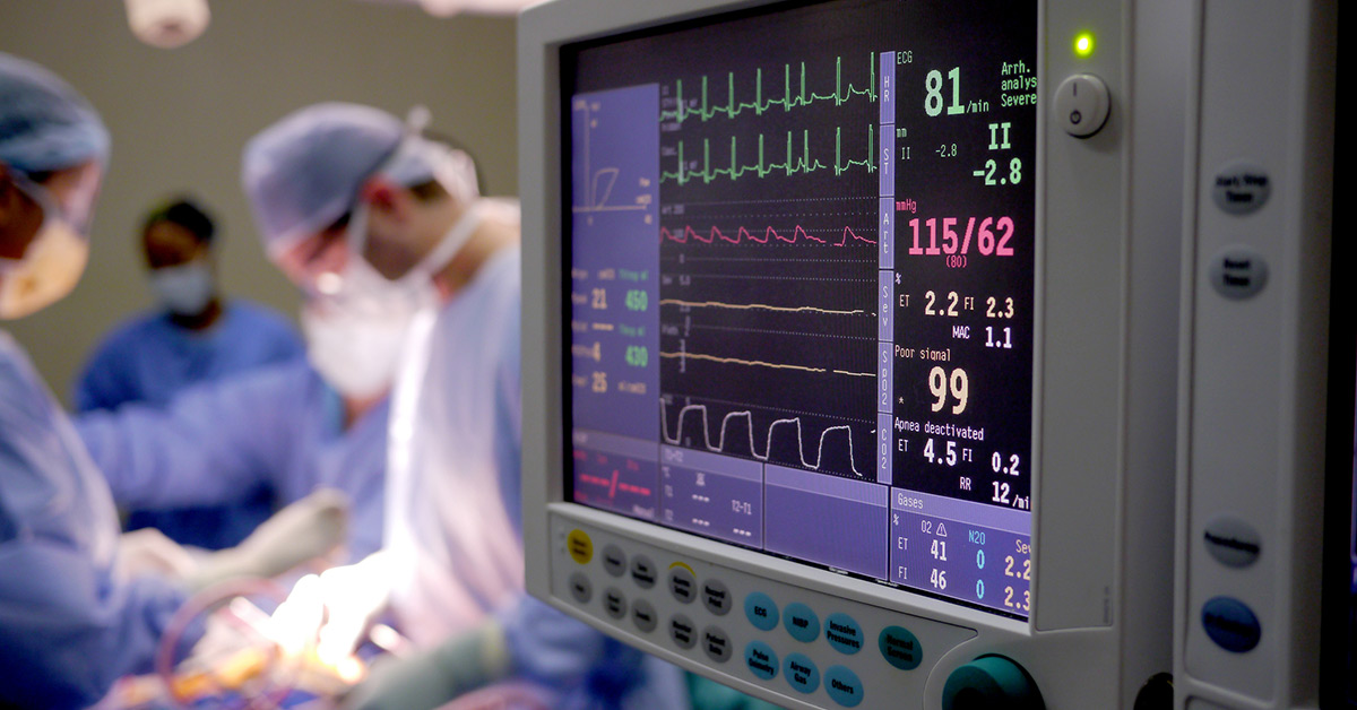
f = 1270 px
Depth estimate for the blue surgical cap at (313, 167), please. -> ~1.67 m.
